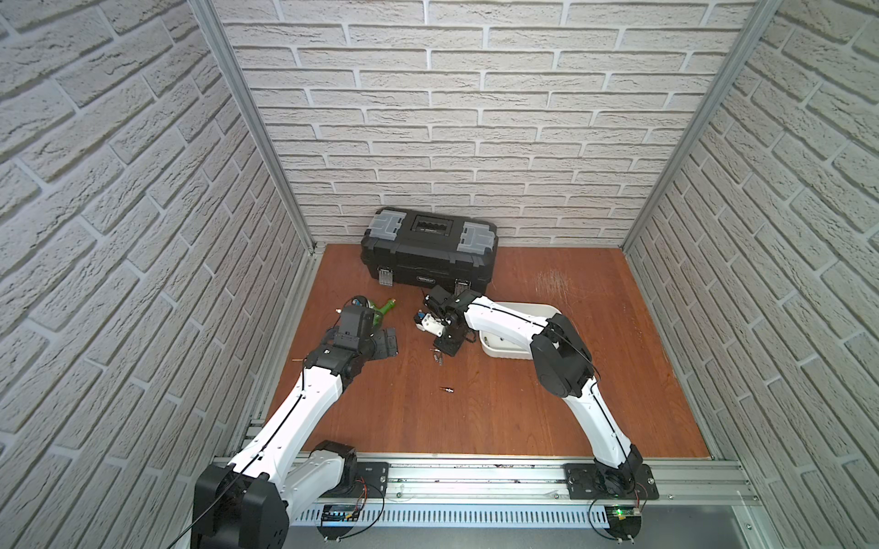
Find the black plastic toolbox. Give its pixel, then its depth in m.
(414, 248), 0.985 m
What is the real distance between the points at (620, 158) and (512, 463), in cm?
90.1
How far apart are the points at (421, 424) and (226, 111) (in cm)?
90.5
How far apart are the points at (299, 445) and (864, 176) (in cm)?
97.1
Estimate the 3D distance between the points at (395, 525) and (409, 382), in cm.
31.2
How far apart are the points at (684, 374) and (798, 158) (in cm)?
60.4
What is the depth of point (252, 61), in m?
0.796
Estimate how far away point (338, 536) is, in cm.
68.8
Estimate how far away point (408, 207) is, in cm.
113.3
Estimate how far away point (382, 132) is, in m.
0.933
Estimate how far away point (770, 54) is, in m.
0.705
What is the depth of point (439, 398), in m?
0.875
